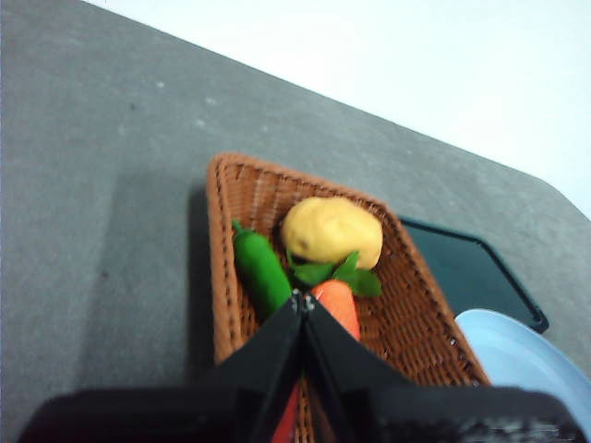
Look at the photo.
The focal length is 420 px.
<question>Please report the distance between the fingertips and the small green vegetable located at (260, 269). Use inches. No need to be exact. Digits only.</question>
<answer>7</answer>
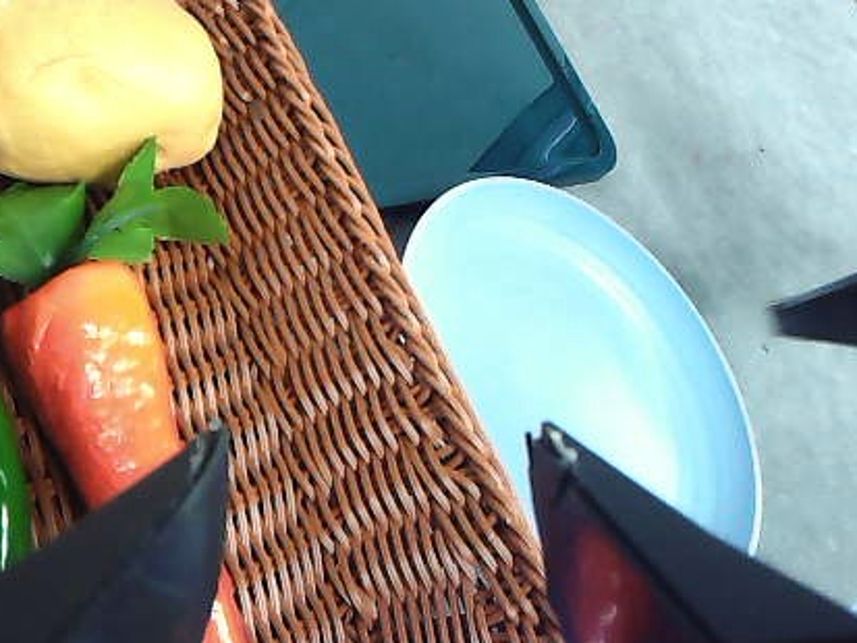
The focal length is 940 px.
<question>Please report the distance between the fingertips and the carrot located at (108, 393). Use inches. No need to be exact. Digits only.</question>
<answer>6</answer>
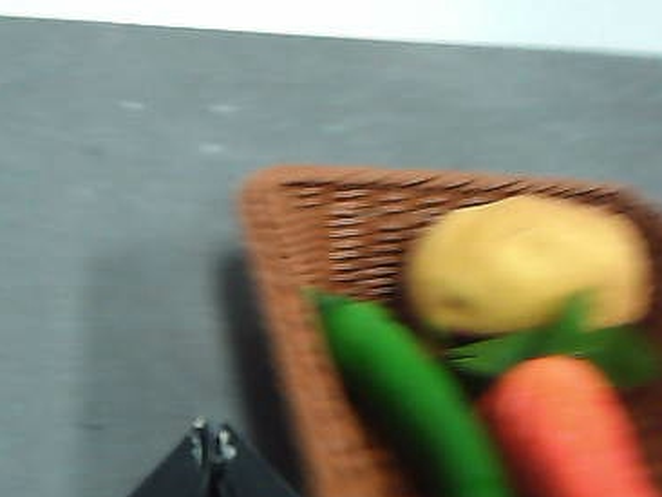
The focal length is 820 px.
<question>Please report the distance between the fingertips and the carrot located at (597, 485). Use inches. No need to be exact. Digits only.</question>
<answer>7</answer>
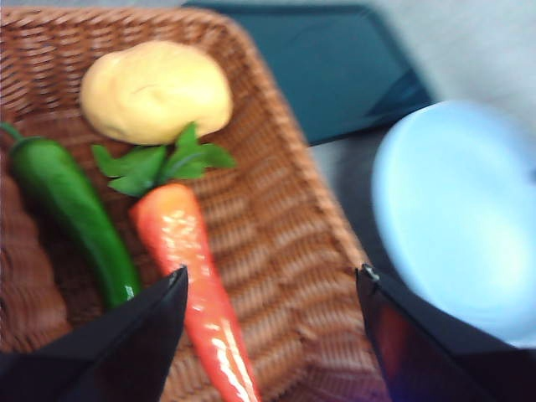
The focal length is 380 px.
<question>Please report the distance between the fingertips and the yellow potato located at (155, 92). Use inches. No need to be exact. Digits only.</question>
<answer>6</answer>
